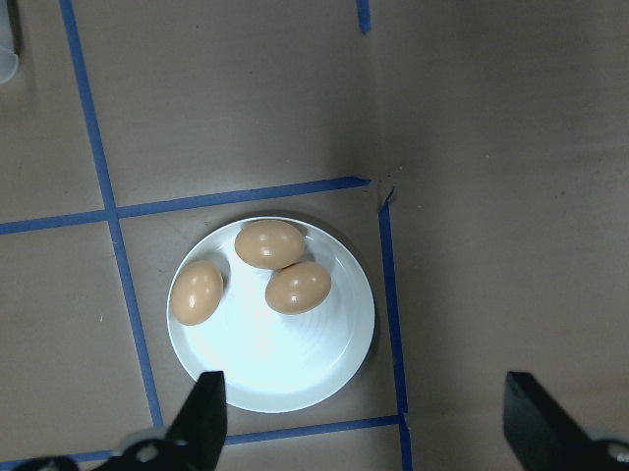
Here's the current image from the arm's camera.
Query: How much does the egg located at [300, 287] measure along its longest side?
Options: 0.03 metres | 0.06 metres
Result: 0.06 metres
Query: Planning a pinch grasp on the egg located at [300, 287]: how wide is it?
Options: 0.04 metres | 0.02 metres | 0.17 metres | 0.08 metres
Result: 0.04 metres
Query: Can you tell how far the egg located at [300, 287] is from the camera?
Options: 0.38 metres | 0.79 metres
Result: 0.38 metres
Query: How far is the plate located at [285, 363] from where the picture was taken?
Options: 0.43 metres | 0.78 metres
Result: 0.43 metres
